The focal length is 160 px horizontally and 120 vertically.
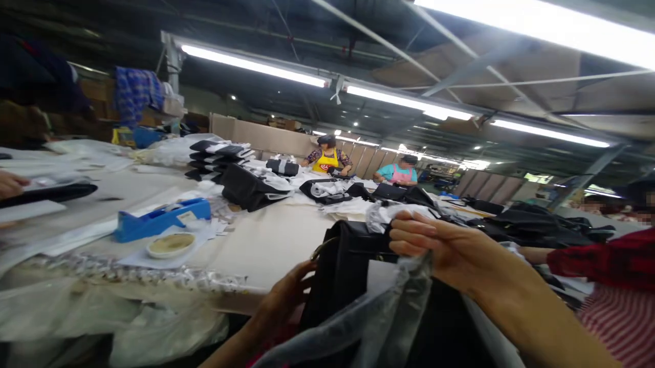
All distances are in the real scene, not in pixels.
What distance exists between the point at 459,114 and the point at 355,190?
1.32 meters

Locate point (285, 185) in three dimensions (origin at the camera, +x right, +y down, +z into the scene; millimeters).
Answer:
(-222, 23, 818)

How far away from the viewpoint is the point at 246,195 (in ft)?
2.16

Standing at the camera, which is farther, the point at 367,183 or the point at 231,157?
the point at 367,183

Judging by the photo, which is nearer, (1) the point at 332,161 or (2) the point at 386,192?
(2) the point at 386,192

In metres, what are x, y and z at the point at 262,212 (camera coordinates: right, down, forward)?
(-0.307, 0.184, 0.737)

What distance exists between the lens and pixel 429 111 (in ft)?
4.70

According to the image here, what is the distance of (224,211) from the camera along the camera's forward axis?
0.67m

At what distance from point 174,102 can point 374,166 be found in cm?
316.9

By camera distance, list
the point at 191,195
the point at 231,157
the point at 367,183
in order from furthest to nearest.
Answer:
the point at 367,183, the point at 231,157, the point at 191,195

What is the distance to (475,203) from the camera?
2060mm

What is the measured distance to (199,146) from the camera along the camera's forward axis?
0.90 meters

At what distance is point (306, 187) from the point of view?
1.00m

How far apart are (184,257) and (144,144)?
2.18 metres

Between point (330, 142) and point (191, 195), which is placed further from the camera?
point (330, 142)

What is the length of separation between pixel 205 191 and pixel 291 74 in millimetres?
1277

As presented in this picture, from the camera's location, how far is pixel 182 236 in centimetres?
49.3

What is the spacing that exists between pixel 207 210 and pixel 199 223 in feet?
0.20

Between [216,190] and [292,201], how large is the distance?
0.41m

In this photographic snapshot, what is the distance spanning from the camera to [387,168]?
7.590ft

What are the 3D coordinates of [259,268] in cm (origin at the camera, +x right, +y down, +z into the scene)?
(-19.0, 31.2, 43.7)

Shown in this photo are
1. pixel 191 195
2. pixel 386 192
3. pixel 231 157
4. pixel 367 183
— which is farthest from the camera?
pixel 367 183

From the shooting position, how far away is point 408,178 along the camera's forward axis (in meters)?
2.25
